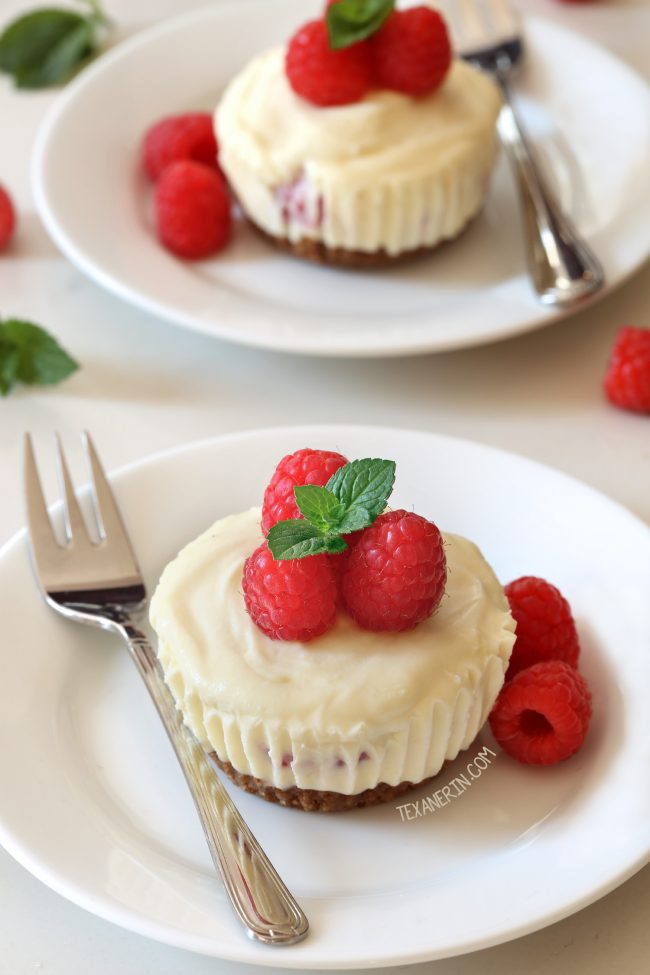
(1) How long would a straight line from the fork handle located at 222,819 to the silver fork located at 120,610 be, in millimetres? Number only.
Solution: 62
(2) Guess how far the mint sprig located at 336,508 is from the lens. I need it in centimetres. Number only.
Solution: 35.7
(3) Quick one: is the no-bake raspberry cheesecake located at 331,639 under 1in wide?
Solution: No.
